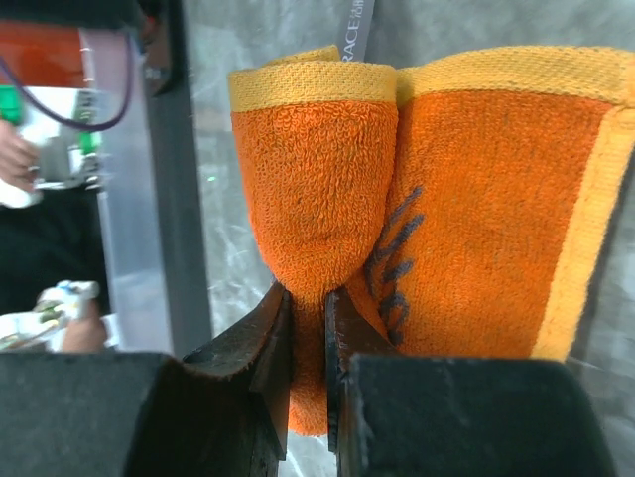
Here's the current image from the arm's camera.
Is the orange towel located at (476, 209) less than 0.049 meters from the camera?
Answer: No.
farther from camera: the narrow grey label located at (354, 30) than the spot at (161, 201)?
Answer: No.
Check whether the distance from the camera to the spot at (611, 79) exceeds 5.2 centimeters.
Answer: Yes.
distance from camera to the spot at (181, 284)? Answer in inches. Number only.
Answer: 14.6
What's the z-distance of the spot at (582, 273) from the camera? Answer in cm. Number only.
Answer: 9.0
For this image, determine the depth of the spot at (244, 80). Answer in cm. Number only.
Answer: 11.2
